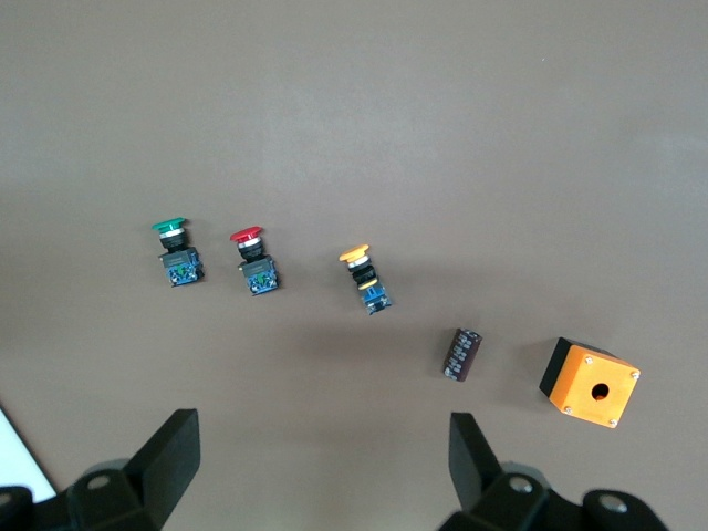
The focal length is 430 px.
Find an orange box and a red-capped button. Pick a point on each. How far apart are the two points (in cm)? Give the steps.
Orange box: pixel (586, 382), depth ≈ 49.6 cm
Red-capped button: pixel (241, 237), depth ≈ 49.9 cm
Offset in the image plane ≈ 43.7 cm
Depth offset = 49.9 - 49.6 = 0.3 cm
Distance = sqrt(offset in the image plane^2 + depth offset^2) = sqrt(43.7^2 + 0.3^2) = 43.7 cm
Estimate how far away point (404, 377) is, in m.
0.560
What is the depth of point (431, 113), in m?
0.503
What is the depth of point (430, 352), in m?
0.554
